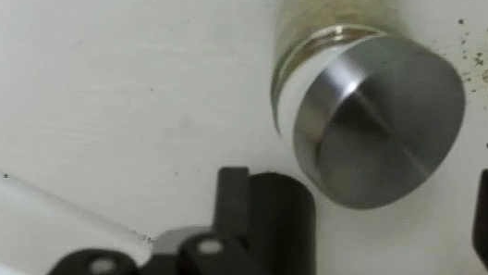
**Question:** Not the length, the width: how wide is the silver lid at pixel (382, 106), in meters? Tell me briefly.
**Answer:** The real-world width of the silver lid at pixel (382, 106) is close to 0.042 meters.

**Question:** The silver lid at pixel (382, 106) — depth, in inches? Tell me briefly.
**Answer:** The silver lid at pixel (382, 106) sits 6.2 inches from the camera.

